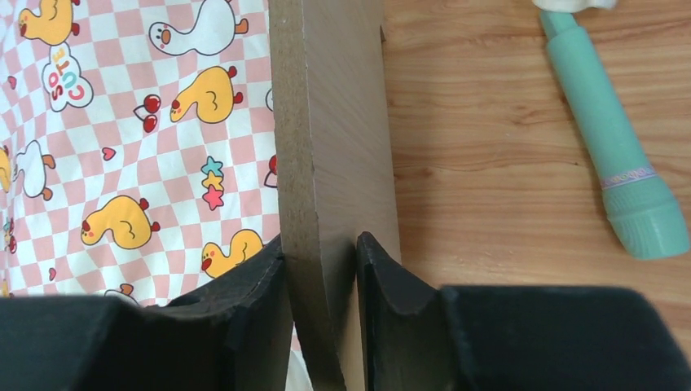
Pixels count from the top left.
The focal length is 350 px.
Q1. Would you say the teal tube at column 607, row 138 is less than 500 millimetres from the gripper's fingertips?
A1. yes

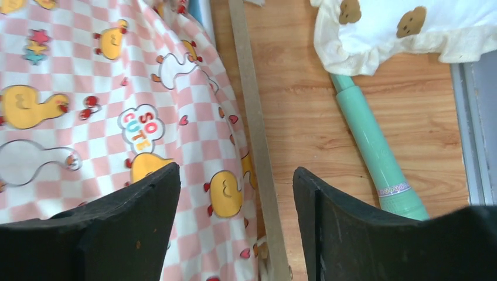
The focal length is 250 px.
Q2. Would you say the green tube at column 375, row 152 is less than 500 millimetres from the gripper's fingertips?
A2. yes

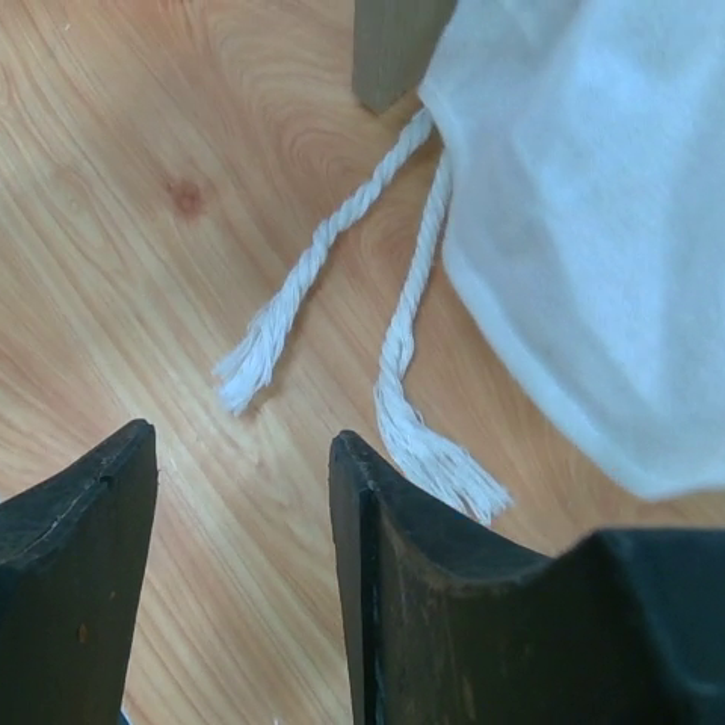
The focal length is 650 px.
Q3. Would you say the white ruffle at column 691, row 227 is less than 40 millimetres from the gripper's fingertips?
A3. no

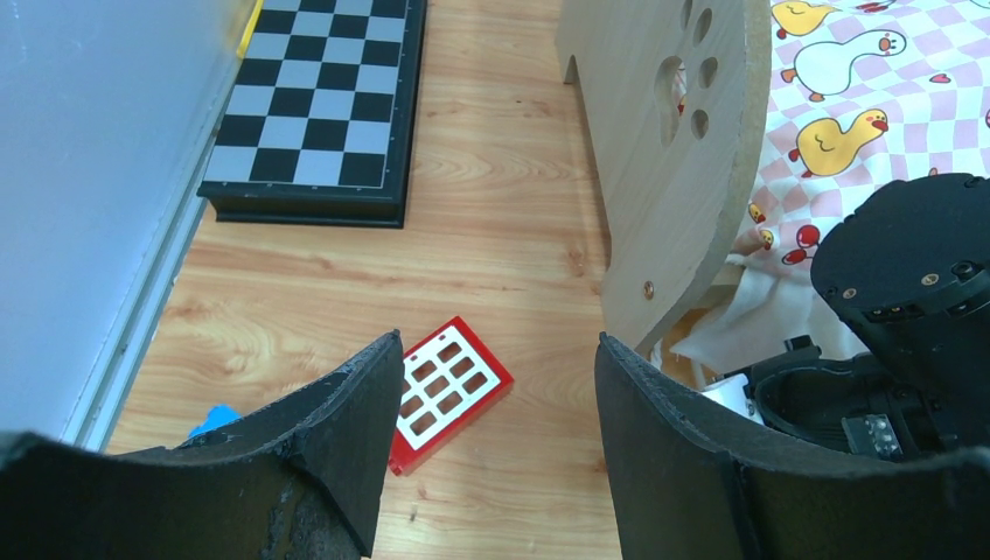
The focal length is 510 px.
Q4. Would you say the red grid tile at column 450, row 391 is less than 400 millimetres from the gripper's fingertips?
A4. yes

